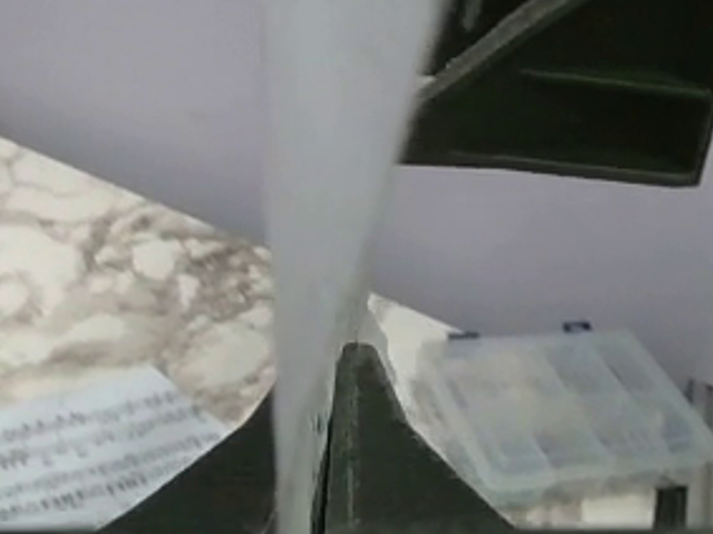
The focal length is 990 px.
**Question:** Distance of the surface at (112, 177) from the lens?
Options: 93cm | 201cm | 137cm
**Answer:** 93cm

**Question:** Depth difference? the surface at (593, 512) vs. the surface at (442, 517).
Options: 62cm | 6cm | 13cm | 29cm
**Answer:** 62cm

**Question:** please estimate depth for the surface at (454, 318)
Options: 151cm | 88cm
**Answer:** 88cm

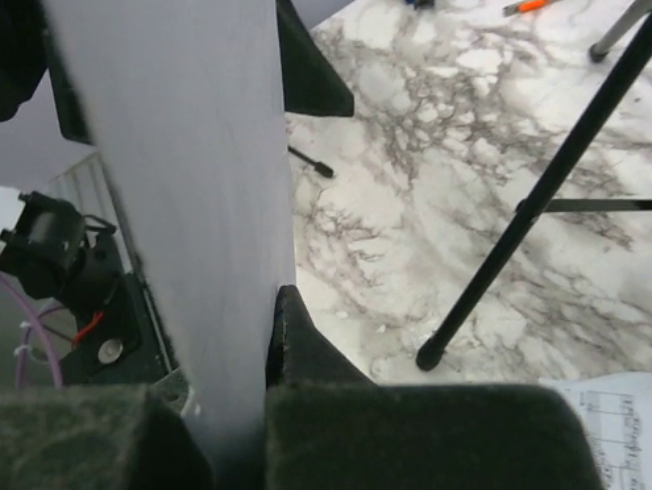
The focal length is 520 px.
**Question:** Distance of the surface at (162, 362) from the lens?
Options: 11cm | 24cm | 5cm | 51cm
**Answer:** 51cm

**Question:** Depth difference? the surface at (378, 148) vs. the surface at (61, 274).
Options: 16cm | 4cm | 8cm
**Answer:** 8cm

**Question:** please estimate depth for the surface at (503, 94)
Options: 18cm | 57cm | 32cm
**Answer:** 57cm

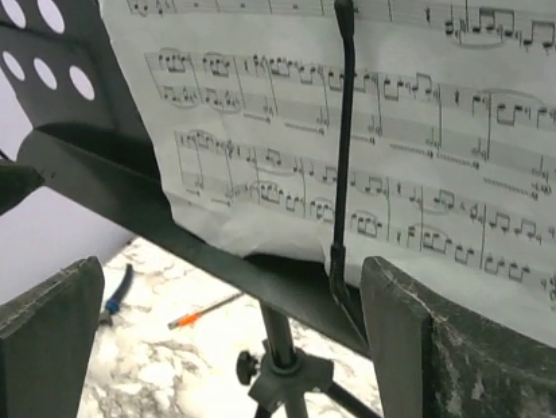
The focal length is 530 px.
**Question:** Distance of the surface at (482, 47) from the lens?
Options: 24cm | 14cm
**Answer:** 14cm

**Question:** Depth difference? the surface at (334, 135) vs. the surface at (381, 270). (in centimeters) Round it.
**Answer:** 6cm.

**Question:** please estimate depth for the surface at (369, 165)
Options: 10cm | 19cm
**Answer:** 19cm

